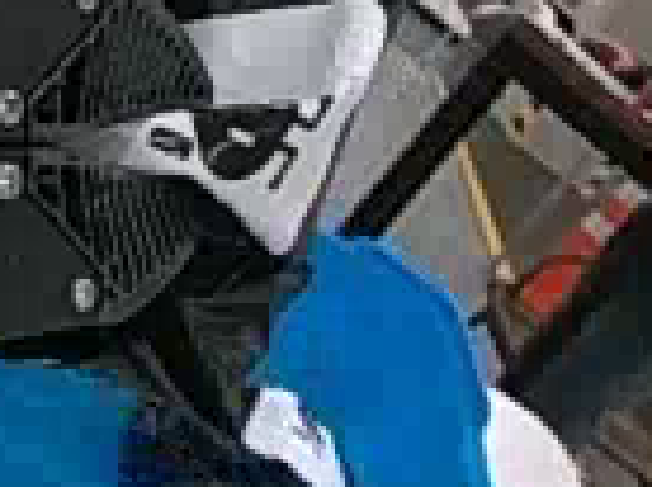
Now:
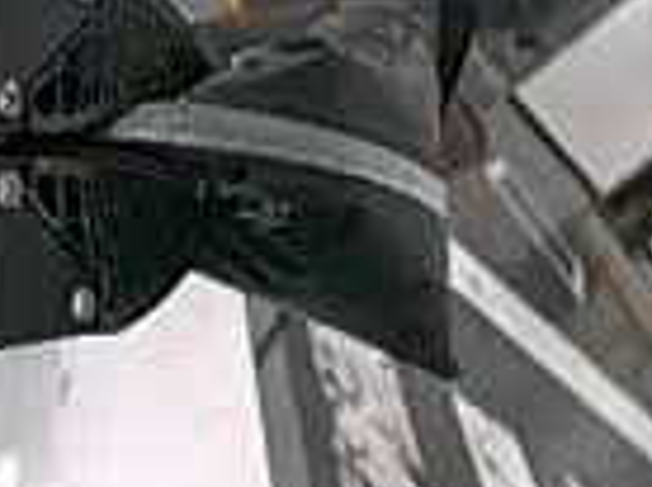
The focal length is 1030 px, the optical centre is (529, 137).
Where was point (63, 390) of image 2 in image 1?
out of view
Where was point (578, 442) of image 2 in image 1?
out of view
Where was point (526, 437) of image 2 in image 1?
out of view
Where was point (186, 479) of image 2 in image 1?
out of view
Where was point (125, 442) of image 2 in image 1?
out of view
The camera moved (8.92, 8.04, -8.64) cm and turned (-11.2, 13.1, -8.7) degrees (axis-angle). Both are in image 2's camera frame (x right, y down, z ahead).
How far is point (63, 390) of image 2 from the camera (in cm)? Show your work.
Match in image 1: out of view, so can't triangulate
Depth ≈ 46.8 cm
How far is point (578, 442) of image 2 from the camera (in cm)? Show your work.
Match in image 1: out of view, so can't triangulate
Depth ≈ 408.9 cm
